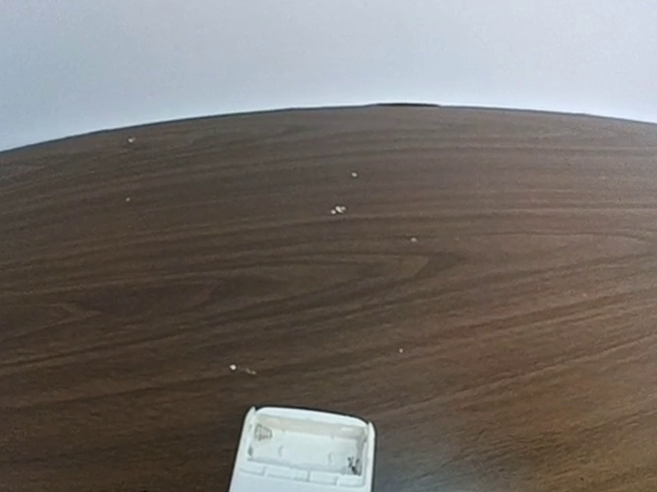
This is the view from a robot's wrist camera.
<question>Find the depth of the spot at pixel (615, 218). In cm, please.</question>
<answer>About 33.6 cm.</answer>
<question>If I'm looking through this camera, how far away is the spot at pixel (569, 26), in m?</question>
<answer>It's about 0.459 m away.</answer>
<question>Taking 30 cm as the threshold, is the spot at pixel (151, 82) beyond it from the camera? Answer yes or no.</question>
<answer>Yes.</answer>
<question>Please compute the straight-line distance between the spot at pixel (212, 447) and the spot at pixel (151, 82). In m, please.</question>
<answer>I'd say 0.361 m.</answer>
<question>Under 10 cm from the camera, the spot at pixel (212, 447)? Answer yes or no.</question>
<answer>No.</answer>
